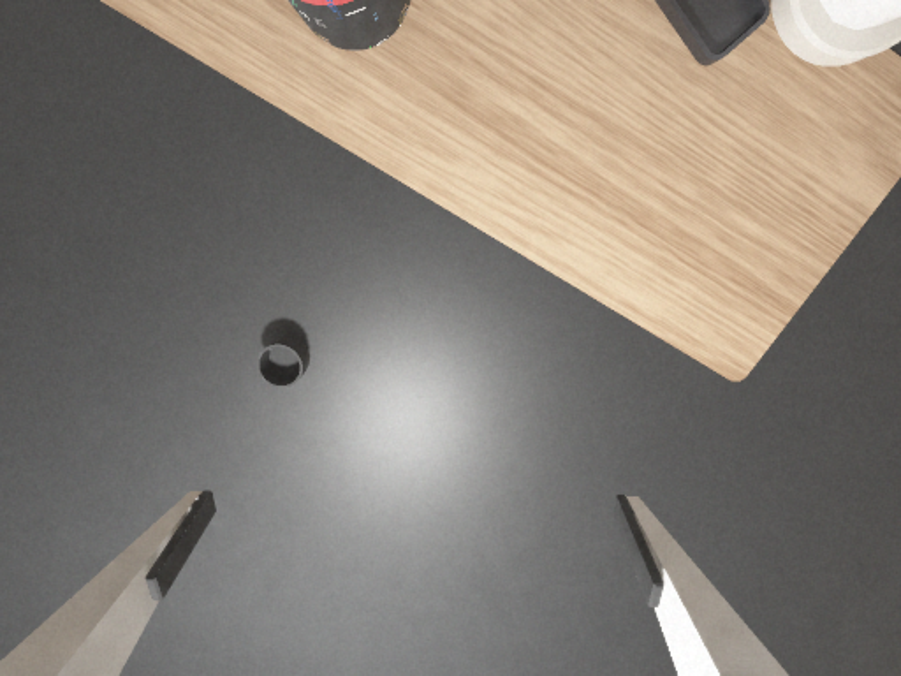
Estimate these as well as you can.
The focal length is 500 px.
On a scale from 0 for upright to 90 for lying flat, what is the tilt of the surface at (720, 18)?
~90°

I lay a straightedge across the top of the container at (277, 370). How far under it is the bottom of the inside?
~0.019 metres

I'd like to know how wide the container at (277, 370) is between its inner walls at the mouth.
~0.029 metres

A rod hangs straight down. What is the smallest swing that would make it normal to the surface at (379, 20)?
~90°

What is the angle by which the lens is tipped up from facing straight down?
~14°

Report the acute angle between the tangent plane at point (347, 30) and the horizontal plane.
~90°

